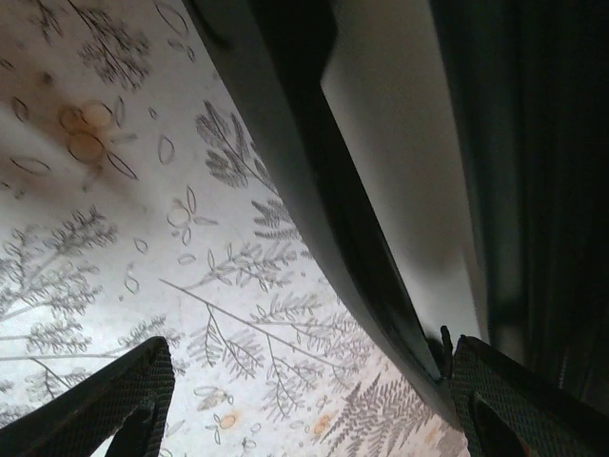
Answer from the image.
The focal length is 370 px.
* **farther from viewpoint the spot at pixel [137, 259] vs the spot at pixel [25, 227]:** The spot at pixel [137, 259].
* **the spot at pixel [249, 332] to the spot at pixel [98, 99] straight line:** 113 millimetres.
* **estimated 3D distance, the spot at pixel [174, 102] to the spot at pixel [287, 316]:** 111 millimetres.
